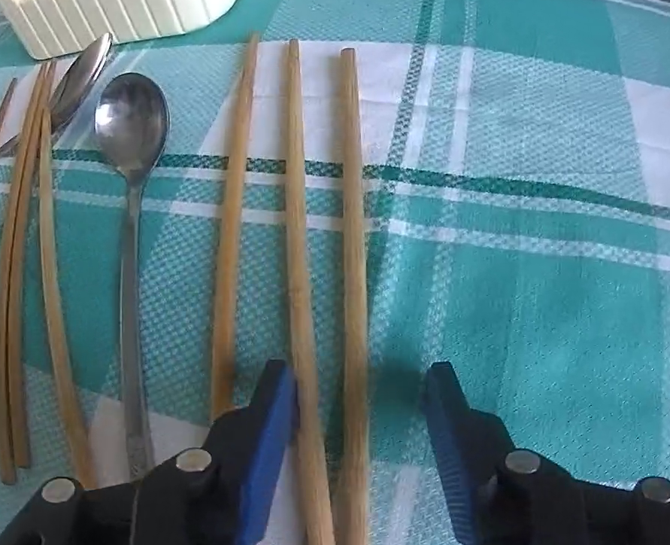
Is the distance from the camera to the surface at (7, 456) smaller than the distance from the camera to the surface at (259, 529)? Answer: Nope.
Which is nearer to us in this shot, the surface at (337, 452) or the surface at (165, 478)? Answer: The surface at (165, 478).
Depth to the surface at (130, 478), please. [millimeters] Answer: 124 millimetres from the camera.
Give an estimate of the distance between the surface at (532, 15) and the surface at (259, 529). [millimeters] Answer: They're about 245 millimetres apart.
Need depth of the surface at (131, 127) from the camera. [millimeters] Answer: It's about 171 millimetres away.
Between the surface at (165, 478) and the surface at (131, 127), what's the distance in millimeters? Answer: roughly 146 millimetres
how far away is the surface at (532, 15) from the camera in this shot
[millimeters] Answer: Estimated at 195 millimetres.
